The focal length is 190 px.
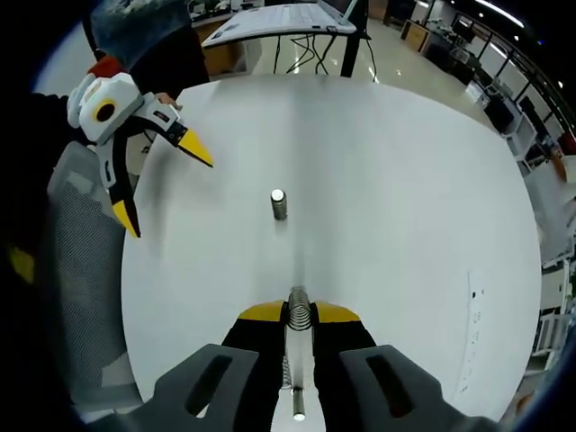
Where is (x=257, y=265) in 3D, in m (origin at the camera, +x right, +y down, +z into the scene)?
(-0.044, 0.053, 0.214)

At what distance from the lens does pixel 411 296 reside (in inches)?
8.02

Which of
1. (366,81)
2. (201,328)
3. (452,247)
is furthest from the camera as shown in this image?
(366,81)

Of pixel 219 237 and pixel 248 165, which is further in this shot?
pixel 248 165

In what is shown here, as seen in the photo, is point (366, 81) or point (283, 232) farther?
point (366, 81)

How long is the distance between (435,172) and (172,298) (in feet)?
1.497

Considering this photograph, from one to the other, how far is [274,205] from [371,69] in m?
2.508

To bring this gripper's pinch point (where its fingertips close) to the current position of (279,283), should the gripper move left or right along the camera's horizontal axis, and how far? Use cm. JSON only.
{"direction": "left", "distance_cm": 2.3}

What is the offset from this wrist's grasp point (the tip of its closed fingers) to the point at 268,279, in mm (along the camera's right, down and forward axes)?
(-35, 6, 84)

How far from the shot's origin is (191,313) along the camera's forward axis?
190 millimetres

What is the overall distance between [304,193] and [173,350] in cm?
28.3

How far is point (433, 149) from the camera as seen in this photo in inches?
11.28

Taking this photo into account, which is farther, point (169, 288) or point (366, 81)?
point (366, 81)

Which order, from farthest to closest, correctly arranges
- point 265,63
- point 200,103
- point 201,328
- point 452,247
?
1. point 265,63
2. point 200,103
3. point 452,247
4. point 201,328

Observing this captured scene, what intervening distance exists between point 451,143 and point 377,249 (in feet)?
1.105

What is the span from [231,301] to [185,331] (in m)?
0.082

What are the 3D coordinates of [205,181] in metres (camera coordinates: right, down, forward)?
(-0.129, -0.055, 0.247)

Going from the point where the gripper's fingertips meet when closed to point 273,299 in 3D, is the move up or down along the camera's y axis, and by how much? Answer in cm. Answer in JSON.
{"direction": "down", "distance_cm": 2.8}

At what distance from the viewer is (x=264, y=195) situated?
24.2 cm

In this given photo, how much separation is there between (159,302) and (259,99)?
1.240ft

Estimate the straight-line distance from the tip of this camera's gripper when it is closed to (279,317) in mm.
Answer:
41

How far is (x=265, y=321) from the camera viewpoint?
83 mm

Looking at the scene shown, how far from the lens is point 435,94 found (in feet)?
5.331

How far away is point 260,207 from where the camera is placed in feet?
0.776

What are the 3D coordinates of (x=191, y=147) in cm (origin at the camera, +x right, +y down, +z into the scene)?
(-10.9, -7.5, 16.6)

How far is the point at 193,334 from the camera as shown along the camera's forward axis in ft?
0.596

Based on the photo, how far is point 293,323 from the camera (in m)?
0.103
